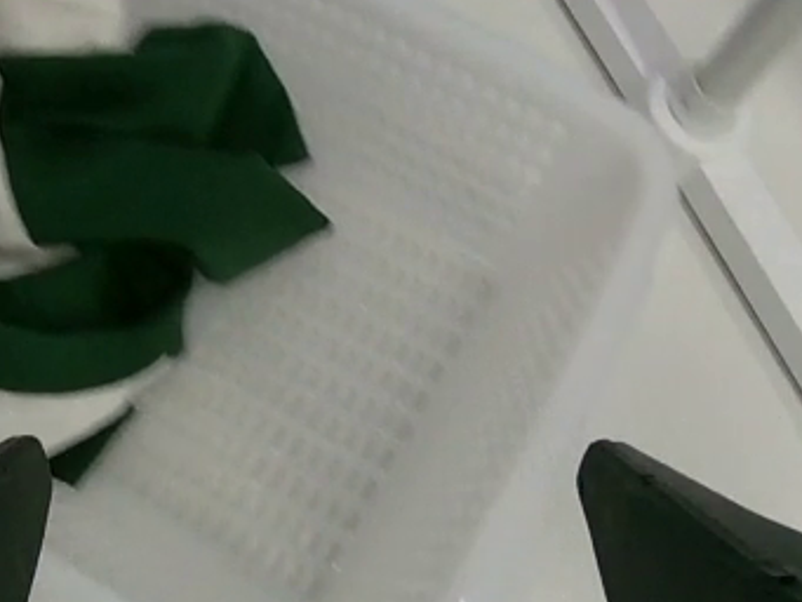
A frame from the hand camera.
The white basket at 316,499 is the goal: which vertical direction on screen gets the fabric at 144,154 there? down
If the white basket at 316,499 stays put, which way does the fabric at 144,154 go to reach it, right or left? right
